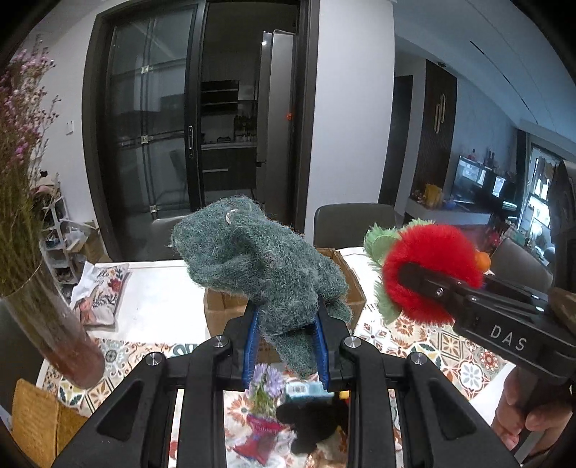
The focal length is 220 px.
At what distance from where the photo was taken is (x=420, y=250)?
0.13m

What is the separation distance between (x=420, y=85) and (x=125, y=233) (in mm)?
3575

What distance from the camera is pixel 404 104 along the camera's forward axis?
2.24m

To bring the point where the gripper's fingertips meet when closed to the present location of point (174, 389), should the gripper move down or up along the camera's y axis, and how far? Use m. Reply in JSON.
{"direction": "down", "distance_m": 0.019}

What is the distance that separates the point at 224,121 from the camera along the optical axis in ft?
9.94

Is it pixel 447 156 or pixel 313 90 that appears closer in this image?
pixel 313 90

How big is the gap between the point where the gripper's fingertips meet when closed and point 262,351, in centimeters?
24.4

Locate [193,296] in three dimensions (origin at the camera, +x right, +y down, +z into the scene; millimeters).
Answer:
(-221, 124, 491)

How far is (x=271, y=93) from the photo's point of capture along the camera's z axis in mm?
1277

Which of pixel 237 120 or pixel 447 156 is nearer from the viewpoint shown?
pixel 447 156

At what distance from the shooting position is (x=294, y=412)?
0.813 feet

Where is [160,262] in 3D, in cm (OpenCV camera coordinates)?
(-37.8, 5.3, 59.1)

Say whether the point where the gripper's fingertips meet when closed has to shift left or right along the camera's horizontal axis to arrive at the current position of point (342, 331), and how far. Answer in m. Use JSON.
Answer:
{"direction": "right", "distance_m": 0.024}

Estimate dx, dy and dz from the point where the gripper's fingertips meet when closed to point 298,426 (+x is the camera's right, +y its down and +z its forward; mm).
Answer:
(18, 216, 99)

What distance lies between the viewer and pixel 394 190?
285.9cm

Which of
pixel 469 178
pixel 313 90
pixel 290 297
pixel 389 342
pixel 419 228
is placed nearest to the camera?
pixel 290 297

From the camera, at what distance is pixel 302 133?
1247mm

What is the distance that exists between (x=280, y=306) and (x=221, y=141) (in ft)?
11.65

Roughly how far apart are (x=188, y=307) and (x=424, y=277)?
477 mm

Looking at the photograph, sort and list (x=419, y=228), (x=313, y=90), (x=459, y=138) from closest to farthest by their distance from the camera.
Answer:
1. (x=419, y=228)
2. (x=313, y=90)
3. (x=459, y=138)

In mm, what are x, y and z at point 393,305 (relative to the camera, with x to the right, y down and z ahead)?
(79, 44, 145)

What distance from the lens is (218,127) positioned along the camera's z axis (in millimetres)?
3054

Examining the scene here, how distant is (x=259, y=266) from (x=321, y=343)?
1.60 inches

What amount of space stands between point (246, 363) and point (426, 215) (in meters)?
2.79

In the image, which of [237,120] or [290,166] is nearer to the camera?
[290,166]

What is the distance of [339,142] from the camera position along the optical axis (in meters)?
1.32

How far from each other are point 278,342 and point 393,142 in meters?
3.20
